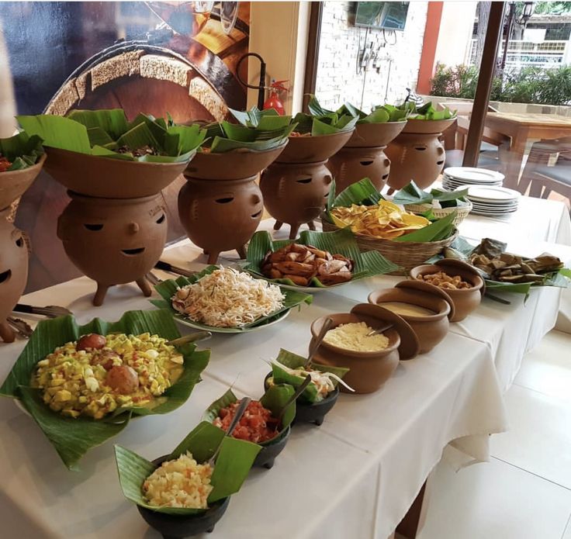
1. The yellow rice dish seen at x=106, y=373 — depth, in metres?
1.57 m
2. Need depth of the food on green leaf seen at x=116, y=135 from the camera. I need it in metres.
2.06 m
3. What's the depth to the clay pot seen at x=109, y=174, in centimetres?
180 cm
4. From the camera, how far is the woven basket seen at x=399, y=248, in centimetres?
225 cm
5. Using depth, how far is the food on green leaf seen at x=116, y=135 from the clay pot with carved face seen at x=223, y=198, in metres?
0.31 m
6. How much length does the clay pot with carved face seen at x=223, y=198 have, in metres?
0.31 m
